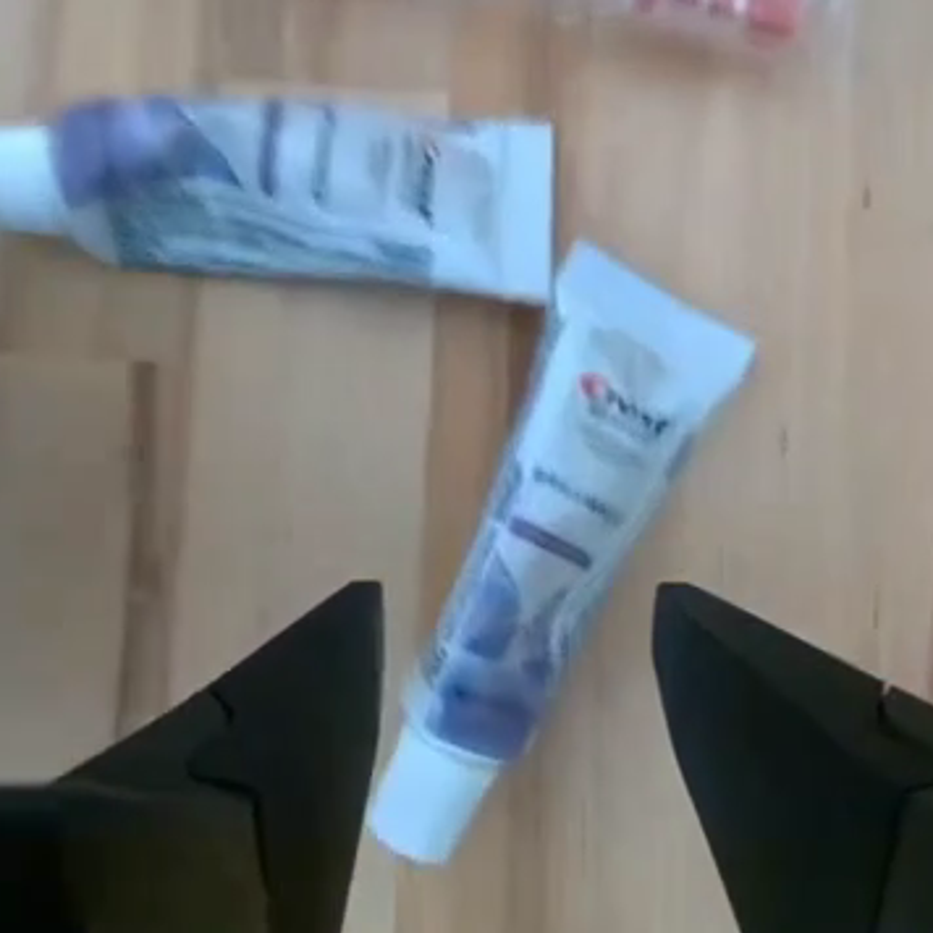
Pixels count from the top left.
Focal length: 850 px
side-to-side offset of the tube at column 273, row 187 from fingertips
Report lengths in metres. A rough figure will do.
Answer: left by 0.04
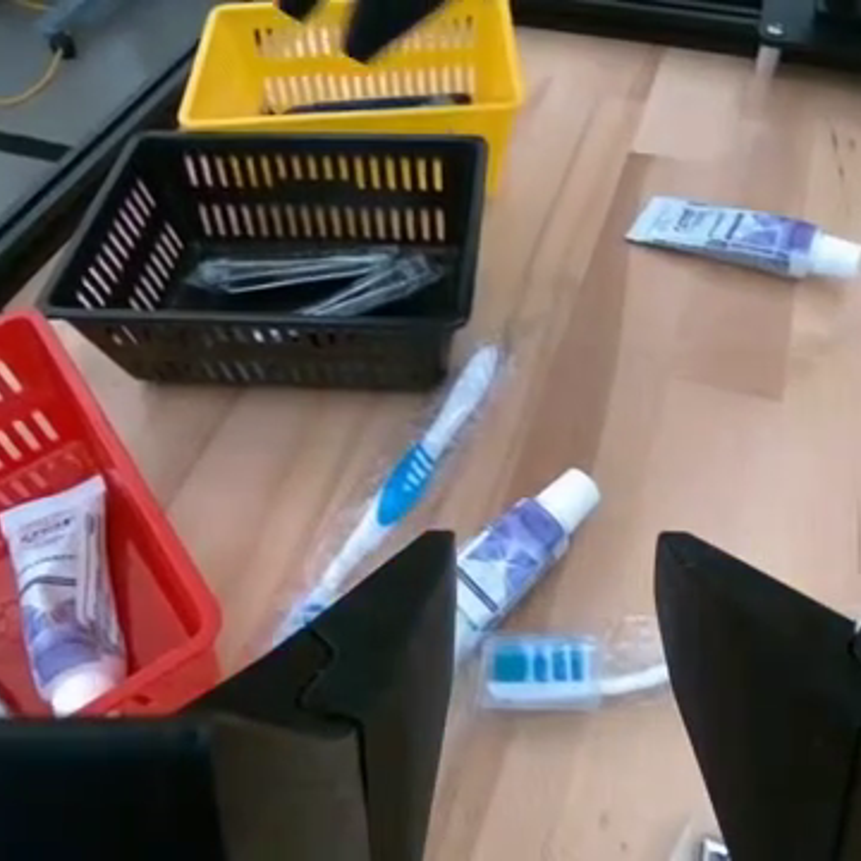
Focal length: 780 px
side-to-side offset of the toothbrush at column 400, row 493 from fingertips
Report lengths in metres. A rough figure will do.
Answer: left by 0.04
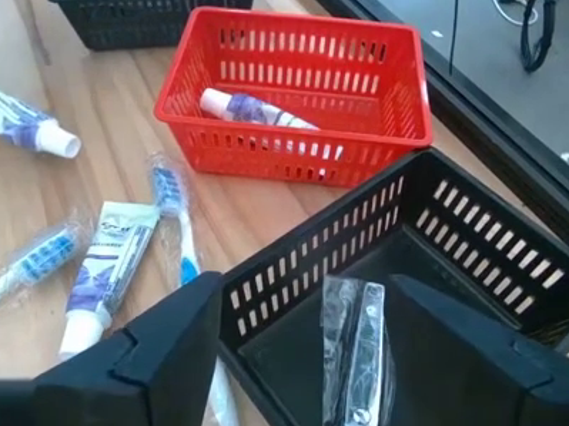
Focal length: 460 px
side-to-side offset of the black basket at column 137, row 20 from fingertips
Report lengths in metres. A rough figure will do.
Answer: left by 0.11
